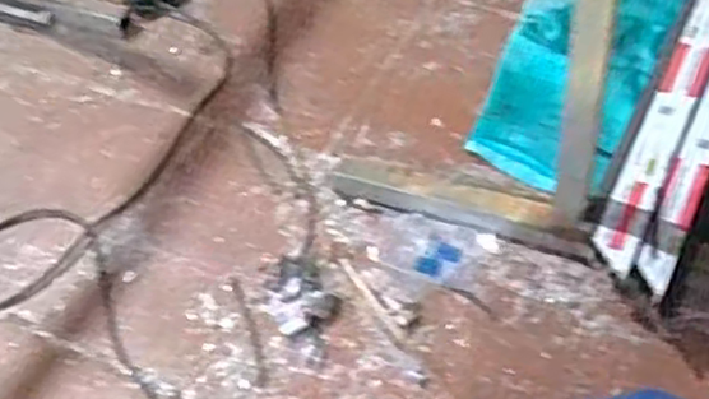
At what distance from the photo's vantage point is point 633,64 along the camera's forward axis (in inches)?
53.24

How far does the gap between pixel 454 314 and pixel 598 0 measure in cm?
42.5

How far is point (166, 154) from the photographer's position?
4.514 ft

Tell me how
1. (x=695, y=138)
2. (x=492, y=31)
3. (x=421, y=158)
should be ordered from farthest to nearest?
(x=492, y=31) > (x=421, y=158) > (x=695, y=138)

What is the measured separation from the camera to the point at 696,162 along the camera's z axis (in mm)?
1157

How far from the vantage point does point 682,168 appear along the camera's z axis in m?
1.149

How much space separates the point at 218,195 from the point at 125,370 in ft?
0.947

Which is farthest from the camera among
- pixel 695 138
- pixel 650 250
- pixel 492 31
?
pixel 492 31

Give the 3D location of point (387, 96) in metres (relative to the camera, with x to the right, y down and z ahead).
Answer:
(0.050, -0.160, 1.397)

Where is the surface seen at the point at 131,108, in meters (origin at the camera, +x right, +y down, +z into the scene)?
(-0.351, -0.144, 1.434)

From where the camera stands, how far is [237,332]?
3.769 feet

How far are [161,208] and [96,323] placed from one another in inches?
7.84

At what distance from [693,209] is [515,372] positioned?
303mm

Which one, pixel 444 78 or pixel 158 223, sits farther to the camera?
pixel 444 78

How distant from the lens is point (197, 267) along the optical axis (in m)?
1.222

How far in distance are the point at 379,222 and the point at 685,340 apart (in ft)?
1.355

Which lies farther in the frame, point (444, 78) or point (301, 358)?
point (444, 78)

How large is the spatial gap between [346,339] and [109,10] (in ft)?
2.604

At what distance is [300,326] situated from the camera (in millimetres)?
1135

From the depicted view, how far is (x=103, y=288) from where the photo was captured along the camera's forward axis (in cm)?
121.8

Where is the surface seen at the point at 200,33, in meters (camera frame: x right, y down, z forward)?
(-0.260, -0.281, 1.529)

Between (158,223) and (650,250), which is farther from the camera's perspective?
(158,223)

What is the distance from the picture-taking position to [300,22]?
60.38 inches
